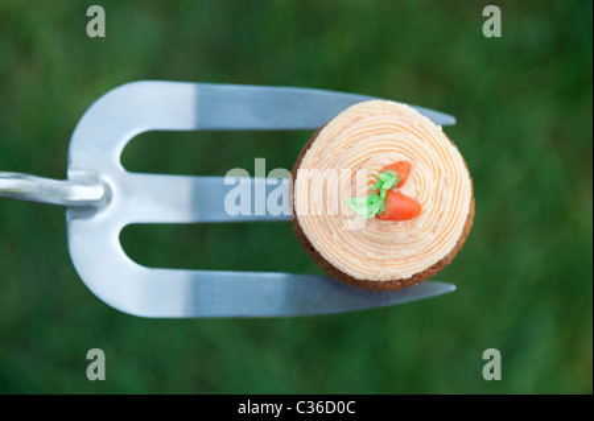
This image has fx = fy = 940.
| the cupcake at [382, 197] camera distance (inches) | 12.4 |
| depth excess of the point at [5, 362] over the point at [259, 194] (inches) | 3.4 |
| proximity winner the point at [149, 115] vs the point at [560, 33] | point at [149, 115] |
